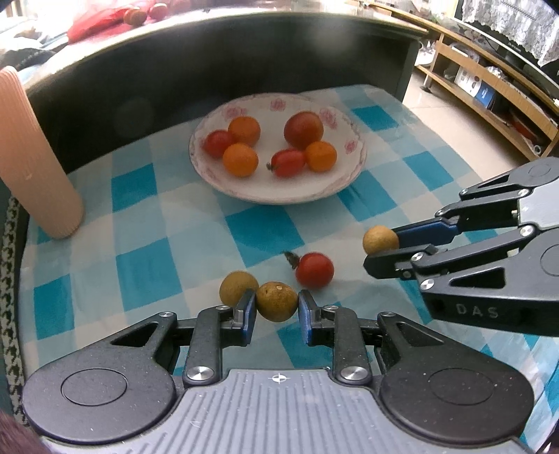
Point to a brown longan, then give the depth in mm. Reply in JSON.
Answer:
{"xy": [276, 306], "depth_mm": 138}

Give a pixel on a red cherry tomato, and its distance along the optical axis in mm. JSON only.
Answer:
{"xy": [314, 270], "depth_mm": 187}

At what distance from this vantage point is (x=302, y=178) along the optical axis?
253 mm

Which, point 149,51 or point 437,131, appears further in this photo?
point 437,131

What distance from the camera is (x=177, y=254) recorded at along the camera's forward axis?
21.3 cm

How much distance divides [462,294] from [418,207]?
188 mm

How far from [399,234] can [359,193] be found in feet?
0.311

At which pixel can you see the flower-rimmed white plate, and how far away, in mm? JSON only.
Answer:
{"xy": [353, 147], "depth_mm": 257}

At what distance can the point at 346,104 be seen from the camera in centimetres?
34.2

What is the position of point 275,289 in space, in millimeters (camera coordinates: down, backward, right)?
(29, -142, -2)

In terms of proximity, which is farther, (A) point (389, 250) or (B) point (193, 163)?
(B) point (193, 163)

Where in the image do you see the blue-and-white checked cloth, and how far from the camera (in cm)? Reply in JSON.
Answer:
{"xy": [147, 224], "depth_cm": 22.7}

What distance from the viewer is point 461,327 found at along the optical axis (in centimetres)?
18.1

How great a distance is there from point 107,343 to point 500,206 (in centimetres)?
19.6

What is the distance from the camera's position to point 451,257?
10.4 cm

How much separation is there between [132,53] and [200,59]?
80 millimetres

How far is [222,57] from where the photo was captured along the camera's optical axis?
0.246 metres

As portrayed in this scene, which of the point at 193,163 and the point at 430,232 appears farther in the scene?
the point at 193,163

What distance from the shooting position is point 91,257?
0.669ft

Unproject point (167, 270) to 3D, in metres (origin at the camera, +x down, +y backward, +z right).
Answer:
(0.029, -0.205, -0.093)

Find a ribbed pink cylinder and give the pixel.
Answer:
[31, 157]

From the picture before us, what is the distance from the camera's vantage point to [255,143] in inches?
10.75
